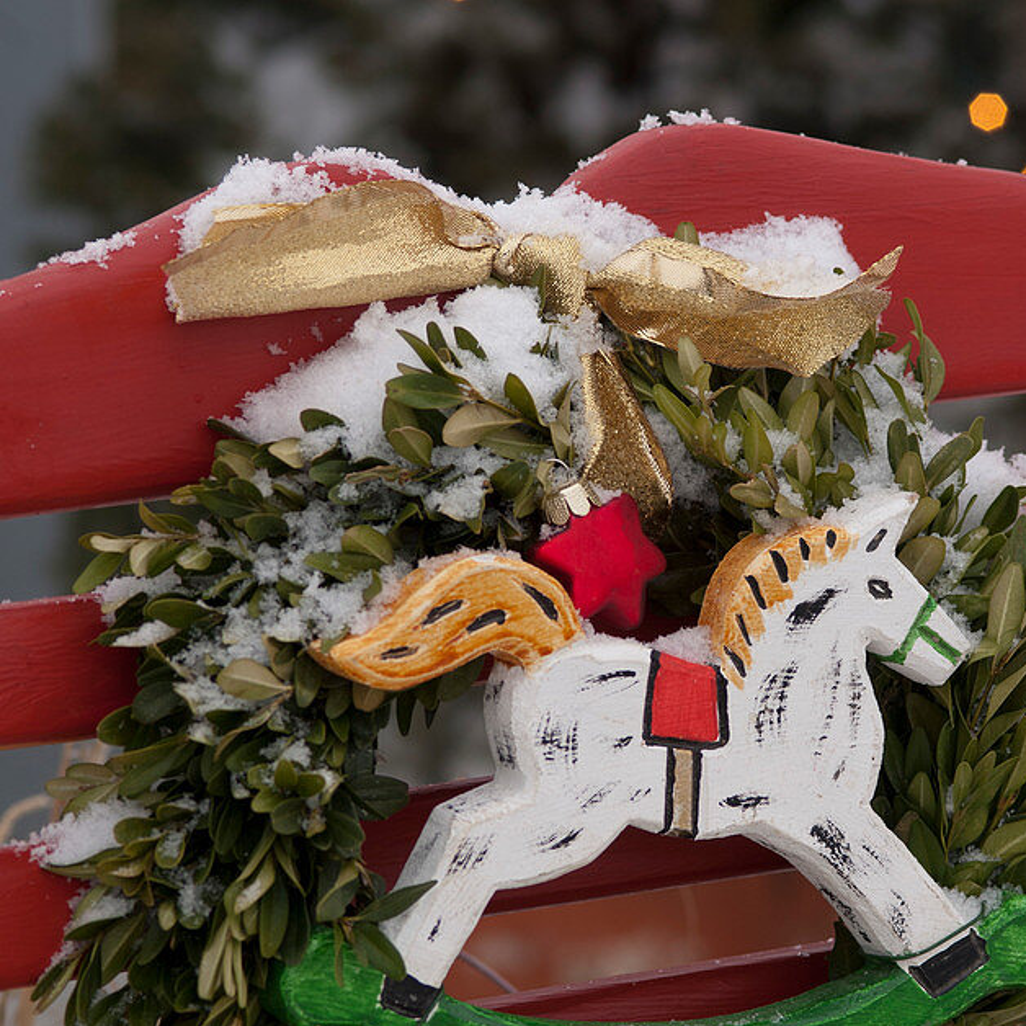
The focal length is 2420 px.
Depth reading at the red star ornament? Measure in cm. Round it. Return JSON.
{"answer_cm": 66}
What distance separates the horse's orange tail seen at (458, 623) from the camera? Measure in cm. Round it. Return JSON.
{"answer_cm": 63}
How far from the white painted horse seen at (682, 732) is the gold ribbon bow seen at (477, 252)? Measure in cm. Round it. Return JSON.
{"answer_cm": 14}
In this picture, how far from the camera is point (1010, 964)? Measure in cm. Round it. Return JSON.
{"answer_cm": 72}
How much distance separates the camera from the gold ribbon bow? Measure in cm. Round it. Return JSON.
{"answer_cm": 66}
